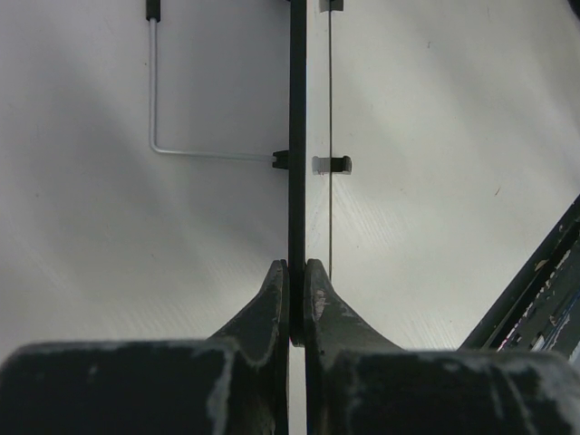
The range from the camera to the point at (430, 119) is 43.2 centimeters.
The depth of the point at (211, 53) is 31.7 centimeters.
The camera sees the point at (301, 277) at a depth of 12.6 centimeters.
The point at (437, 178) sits 43.1 centimeters from the camera.
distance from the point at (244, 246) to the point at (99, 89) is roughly 15.4 centimeters
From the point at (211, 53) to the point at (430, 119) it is 24.9 centimeters.
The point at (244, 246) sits 31.8 centimeters from the camera.
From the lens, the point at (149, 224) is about 28.6 centimeters away.
